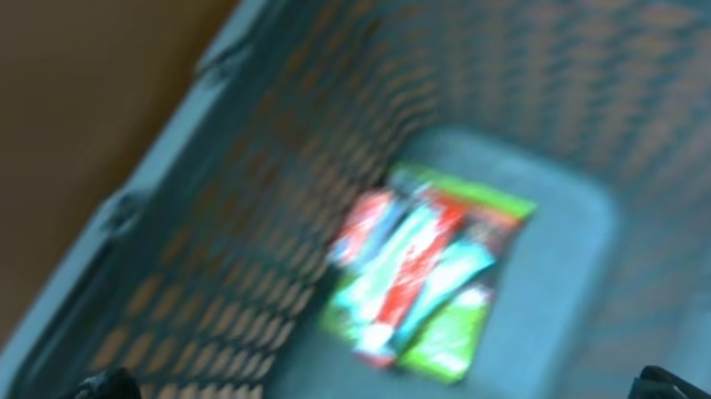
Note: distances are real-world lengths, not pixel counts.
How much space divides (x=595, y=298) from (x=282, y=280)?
0.269 metres

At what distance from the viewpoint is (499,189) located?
473 mm

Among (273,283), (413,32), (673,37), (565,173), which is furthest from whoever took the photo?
(565,173)

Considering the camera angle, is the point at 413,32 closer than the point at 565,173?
Yes

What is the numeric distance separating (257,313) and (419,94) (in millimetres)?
245

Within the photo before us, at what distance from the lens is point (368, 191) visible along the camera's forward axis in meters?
0.470

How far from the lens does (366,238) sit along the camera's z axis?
1.438 ft

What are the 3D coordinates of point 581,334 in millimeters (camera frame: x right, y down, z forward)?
(187, 112, 388)

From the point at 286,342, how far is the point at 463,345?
0.551 feet

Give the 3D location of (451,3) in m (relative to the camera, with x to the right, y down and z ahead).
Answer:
(0.068, -0.137, 0.345)

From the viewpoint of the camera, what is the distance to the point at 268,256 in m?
0.400

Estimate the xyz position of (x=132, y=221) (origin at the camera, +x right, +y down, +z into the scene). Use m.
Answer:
(-0.122, 0.012, 0.277)

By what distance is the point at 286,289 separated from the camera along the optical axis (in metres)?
0.440

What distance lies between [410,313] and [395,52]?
22.0cm

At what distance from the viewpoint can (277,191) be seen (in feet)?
1.236

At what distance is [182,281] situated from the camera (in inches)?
12.97

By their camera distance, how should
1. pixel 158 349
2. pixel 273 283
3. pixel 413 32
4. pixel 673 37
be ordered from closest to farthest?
pixel 673 37, pixel 158 349, pixel 413 32, pixel 273 283

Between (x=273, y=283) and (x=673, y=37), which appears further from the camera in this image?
(x=273, y=283)

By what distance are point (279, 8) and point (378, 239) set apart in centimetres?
21.5

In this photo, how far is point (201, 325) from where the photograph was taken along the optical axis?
1.187 ft

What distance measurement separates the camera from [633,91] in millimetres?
326

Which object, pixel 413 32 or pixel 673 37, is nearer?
pixel 673 37

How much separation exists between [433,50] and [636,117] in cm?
16.2
